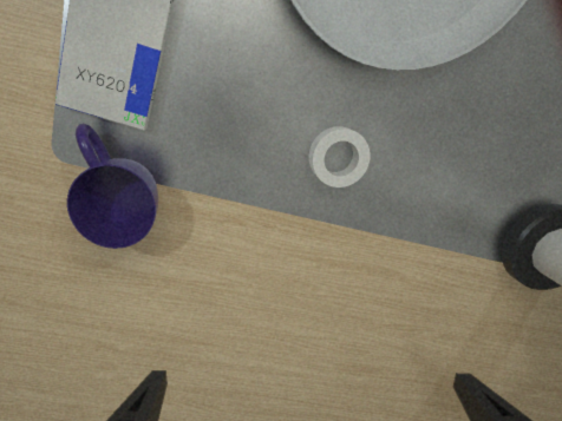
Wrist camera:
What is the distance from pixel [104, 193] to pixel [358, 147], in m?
0.236 m
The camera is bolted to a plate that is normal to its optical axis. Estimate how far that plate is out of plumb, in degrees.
72 deg
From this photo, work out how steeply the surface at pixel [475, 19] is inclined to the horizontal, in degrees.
29 deg
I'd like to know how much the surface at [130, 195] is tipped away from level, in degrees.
0 deg
